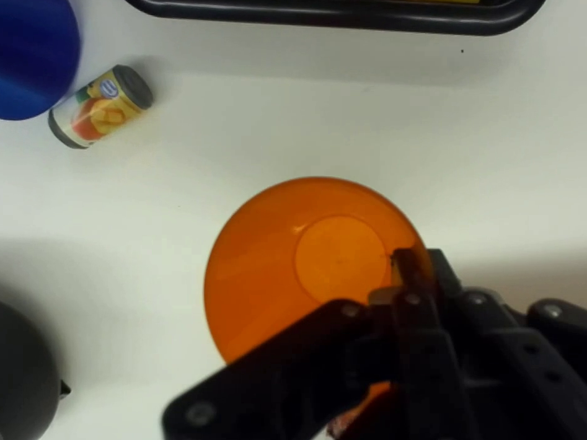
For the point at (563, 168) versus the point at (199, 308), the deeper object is the point at (199, 308).
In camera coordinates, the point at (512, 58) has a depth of 258 mm.
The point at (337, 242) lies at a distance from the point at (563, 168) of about 178 mm.
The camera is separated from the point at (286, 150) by 280 mm.
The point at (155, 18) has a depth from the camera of 274 mm.
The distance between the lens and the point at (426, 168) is 274 mm.
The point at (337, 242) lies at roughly 177 mm from the camera.
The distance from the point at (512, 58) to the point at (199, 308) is 249 mm.
